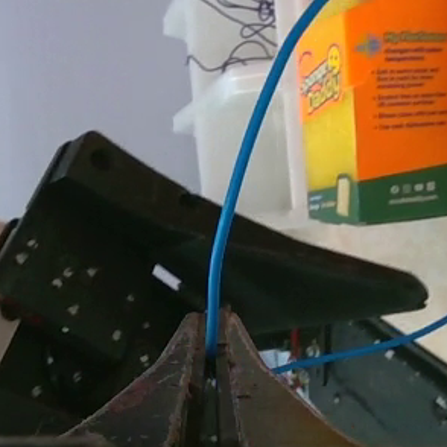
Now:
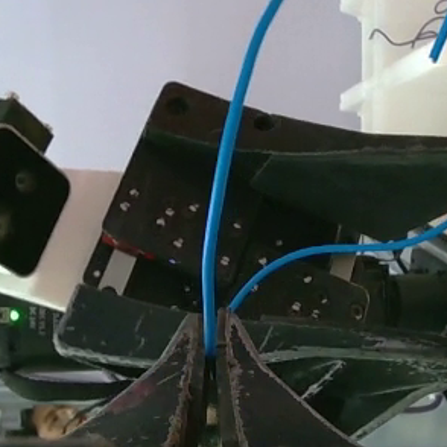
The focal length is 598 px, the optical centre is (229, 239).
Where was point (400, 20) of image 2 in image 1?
[209, 46]
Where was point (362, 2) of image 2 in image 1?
[182, 25]
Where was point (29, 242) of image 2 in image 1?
moved
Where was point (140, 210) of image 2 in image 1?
moved
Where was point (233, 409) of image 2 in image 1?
on the gripper
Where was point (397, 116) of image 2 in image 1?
[218, 139]
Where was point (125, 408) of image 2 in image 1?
on the gripper
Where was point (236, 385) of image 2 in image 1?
on the gripper
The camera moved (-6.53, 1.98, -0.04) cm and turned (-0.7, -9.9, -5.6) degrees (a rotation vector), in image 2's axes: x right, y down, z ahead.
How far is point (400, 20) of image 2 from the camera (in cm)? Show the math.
Match in image 1: (209, 46)
Lens distortion: small
Without the rotation = (209, 46) rotated by (0.7, 9.9, 5.6) degrees = (333, 40)
Disparity in x = 333 - 400 = -67 px
Pixels from centre = 333 - 229 = 104 px
Depth = (focal length * move right - pixels from centre * move ahead) / disparity = (598 * (-6.53) - 104 * (-0.04)) / (-67) = (-3904.94 - (-4.16)) / (-67) = -3900.78 / (-67) = 58.2 cm
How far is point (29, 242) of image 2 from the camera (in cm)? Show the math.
Match in image 1: it moved, so can't triangulate
Estimated depth ~ 21.2 cm
